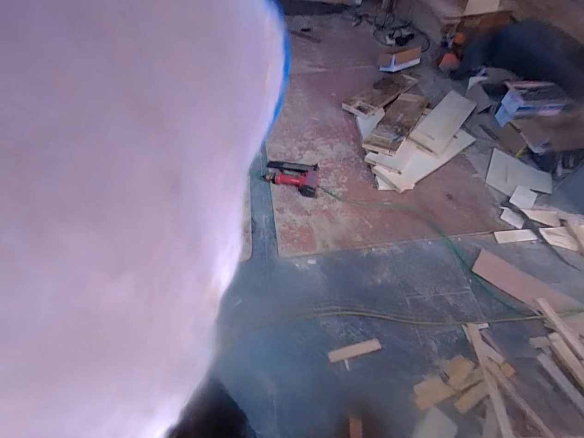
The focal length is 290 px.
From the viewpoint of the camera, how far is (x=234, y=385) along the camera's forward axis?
1.08 metres

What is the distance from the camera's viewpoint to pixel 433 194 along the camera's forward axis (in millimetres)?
1523

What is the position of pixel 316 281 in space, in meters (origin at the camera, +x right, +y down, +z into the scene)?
(0.111, 0.284, 1.303)

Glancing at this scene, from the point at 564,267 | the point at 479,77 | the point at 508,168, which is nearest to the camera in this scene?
the point at 564,267

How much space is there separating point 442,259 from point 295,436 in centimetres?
97.7

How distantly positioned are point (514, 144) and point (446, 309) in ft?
3.75

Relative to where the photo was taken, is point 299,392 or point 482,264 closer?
point 299,392

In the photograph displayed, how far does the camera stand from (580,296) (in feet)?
4.00

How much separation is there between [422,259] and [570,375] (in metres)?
0.61

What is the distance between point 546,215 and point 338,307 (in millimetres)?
1185

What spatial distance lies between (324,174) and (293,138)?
387 mm

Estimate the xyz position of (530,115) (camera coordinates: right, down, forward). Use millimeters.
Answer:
(1398, -608, 1671)

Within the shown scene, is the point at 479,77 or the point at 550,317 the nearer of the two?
the point at 550,317

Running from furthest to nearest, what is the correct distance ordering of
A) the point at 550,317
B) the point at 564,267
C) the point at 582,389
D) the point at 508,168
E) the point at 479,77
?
the point at 479,77, the point at 508,168, the point at 564,267, the point at 550,317, the point at 582,389

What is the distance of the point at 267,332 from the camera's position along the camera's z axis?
117.1 centimetres

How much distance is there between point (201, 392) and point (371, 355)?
2.198 feet

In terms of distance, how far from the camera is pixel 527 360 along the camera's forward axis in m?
1.07

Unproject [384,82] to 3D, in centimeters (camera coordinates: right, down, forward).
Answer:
(74.3, -109.9, 228.8)

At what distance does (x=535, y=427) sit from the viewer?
3.061 feet

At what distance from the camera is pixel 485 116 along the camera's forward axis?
1.84 m

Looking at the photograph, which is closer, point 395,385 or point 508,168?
point 395,385

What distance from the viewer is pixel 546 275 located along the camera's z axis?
1.30 m

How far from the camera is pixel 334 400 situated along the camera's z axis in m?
1.05
